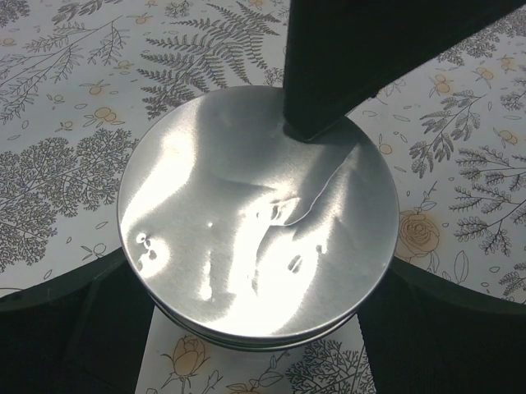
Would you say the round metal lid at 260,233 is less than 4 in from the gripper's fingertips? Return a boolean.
True
